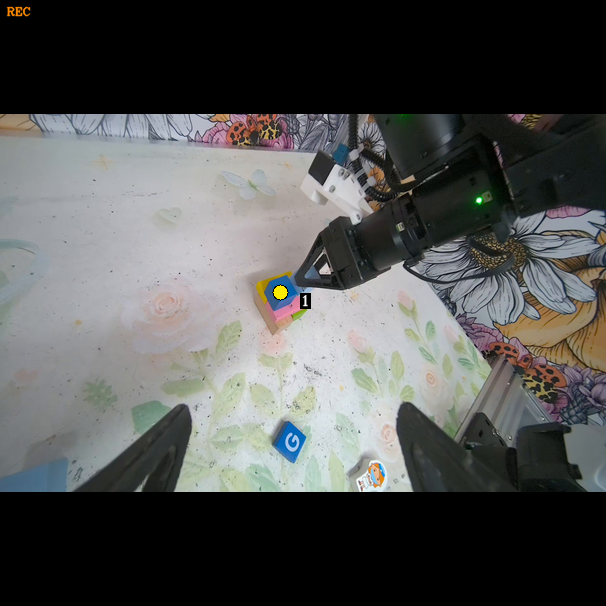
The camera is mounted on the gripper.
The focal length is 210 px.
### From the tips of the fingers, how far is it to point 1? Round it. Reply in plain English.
approx 8 in

